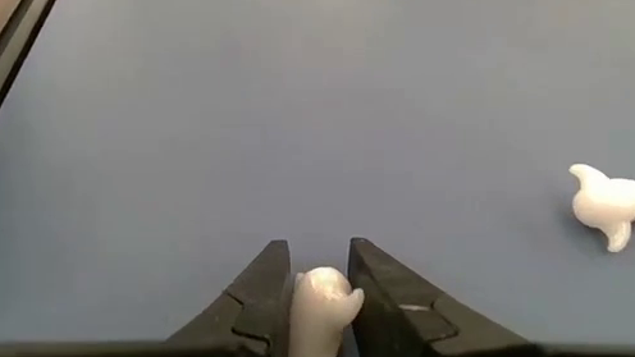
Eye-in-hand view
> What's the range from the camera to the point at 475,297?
115mm
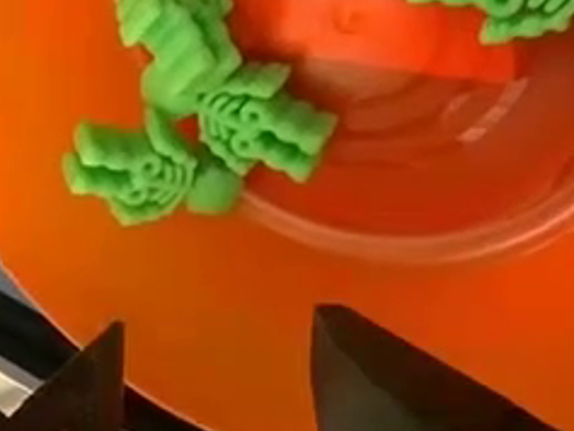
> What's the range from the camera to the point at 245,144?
138mm
